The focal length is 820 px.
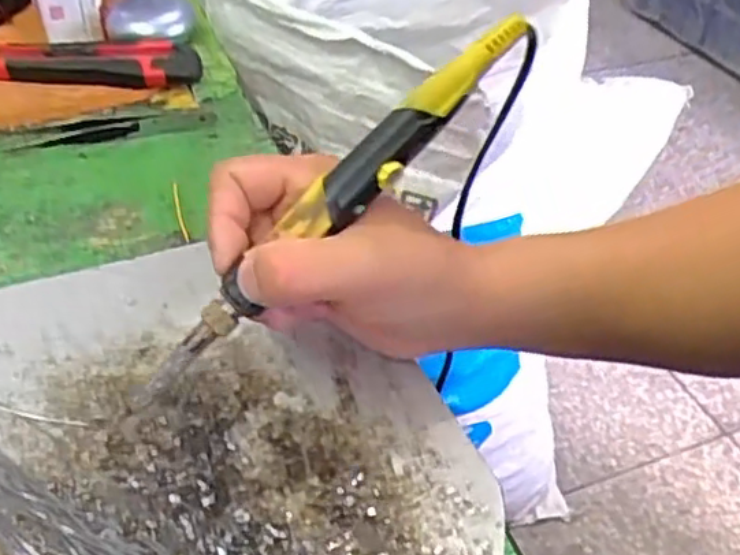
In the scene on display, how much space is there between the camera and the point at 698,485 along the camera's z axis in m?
1.169

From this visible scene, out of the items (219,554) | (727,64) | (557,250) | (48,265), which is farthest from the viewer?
(727,64)

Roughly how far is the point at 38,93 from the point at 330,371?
307mm

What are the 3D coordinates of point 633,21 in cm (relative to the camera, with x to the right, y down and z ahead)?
(78.2, -75.9, 246.5)

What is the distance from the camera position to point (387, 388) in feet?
1.136

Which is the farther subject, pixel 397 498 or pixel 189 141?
pixel 189 141

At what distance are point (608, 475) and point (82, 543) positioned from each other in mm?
1009

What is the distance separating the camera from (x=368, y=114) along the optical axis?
1.813 feet

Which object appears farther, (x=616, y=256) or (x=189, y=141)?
(x=189, y=141)

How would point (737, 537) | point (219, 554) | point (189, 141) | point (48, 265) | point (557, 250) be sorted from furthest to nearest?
1. point (737, 537)
2. point (189, 141)
3. point (48, 265)
4. point (557, 250)
5. point (219, 554)

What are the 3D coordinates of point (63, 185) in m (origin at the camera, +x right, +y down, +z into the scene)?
(-0.176, -0.053, 0.475)

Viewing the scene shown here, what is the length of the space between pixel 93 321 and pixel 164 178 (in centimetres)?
13.9

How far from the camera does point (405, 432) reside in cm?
32.8

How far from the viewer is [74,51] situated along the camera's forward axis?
54.8cm

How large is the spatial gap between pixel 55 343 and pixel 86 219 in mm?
109

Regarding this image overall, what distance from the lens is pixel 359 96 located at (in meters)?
0.547

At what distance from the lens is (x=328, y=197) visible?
0.300 metres

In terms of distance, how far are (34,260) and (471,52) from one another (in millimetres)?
255

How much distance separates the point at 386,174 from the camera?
0.296 m

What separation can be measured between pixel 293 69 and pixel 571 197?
721 mm

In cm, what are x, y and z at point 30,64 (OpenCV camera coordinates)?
(-22.2, -13.9, 54.3)

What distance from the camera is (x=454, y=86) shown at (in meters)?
0.295

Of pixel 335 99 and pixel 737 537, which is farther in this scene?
pixel 737 537
